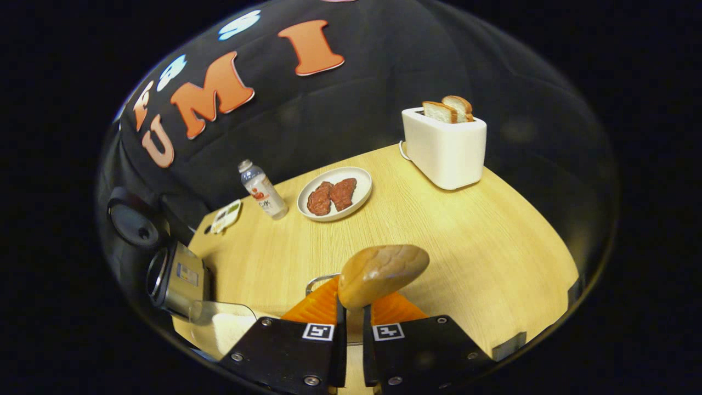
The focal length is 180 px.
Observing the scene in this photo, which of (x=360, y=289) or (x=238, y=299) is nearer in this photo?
(x=360, y=289)

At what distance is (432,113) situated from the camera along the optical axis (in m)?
0.287

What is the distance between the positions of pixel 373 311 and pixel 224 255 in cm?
53.9

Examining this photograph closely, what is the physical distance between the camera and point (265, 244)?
398 millimetres

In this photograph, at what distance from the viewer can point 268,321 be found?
6.2cm

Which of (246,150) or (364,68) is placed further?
(246,150)

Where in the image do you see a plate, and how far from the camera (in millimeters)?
(358, 201), 374 millimeters

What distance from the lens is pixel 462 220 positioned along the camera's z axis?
0.903ft

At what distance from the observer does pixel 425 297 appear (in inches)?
7.76

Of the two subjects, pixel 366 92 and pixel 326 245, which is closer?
pixel 326 245

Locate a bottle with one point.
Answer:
[262,190]

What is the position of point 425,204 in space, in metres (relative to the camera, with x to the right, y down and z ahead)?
(0.148, 0.009, 0.340)

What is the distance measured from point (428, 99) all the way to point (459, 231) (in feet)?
1.804

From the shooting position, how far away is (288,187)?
1.944 feet

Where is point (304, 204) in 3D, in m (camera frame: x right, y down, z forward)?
(-0.129, 0.014, 0.454)

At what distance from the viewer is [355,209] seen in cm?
38.0

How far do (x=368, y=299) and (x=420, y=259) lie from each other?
3.9 cm

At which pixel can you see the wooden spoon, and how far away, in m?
[382, 272], 0.071 m

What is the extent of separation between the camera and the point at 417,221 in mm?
314

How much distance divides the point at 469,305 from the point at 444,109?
0.356 m

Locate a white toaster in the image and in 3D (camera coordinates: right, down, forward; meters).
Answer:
[445,145], at (0.157, -0.105, 0.255)
